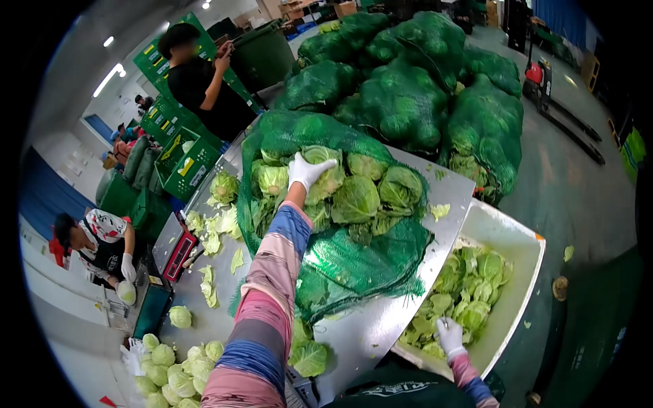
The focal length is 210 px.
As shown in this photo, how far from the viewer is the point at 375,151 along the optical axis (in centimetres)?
64.2

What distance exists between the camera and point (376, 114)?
0.87m

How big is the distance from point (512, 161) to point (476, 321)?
0.73 metres

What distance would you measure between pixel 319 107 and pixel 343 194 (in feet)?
2.23

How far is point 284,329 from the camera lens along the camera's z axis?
242mm

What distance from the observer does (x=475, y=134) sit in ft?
2.16

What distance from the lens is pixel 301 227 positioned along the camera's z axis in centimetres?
39.7

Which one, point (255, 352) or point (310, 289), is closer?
point (255, 352)

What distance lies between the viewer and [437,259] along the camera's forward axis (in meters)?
0.59

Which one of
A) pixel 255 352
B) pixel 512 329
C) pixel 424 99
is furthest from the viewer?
pixel 424 99

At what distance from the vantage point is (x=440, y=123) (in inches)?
34.89

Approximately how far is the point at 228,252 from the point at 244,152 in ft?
1.46

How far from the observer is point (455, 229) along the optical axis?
0.61 metres

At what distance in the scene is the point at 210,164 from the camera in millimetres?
1151

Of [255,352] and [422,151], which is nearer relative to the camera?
[255,352]

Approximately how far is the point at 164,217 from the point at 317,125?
2.16 meters

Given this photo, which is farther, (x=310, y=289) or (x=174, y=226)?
(x=174, y=226)

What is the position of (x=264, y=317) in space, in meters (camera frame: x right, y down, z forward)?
(-0.088, 0.138, 0.224)

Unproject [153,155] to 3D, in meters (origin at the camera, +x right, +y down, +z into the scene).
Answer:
(-2.541, -0.730, 2.027)

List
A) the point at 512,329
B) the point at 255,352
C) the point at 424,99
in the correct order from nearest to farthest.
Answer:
1. the point at 255,352
2. the point at 512,329
3. the point at 424,99

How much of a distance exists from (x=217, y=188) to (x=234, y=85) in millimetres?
2187

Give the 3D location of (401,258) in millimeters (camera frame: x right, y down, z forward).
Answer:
(205, 157, 611)

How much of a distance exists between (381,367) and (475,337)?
1.945 ft
